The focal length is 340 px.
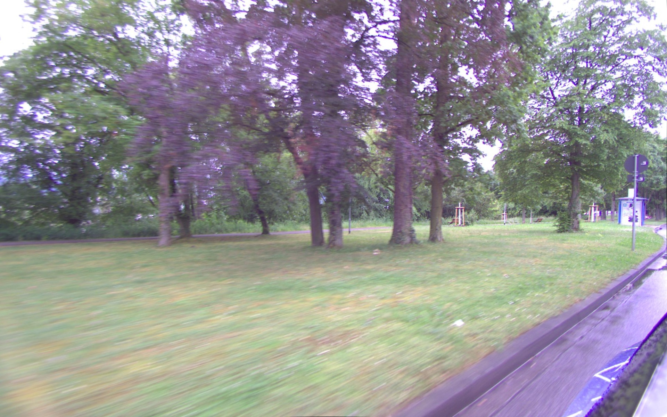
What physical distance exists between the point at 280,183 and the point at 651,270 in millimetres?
16658

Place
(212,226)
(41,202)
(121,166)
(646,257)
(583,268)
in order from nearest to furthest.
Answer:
(583,268), (646,257), (121,166), (41,202), (212,226)

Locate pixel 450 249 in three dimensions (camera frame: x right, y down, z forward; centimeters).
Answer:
(365, 130, 1034)

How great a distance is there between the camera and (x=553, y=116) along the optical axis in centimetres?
1879

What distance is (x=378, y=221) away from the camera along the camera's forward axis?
33.4 meters

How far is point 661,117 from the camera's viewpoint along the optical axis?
16.9m

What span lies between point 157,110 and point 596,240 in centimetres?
1500

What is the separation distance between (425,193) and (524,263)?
22.2 ft

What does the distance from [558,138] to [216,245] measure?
18974 millimetres

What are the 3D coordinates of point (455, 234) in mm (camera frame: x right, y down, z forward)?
(7177, 1660, 19622)

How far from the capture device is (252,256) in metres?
11.0

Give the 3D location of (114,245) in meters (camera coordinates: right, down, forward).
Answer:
(-8.85, 1.64, 14.21)

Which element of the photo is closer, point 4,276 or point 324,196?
point 4,276

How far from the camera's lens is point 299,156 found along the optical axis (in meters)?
7.37

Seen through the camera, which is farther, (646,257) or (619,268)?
(646,257)

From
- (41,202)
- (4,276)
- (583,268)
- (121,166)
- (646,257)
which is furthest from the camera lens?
(41,202)

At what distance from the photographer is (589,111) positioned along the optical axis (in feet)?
61.9

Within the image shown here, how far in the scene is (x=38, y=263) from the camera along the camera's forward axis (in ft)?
31.5

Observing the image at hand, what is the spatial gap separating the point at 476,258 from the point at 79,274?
30.5 ft

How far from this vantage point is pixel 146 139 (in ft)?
19.8

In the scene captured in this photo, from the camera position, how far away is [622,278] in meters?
6.71

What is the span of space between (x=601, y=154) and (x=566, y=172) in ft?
8.46

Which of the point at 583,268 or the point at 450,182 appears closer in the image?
the point at 583,268
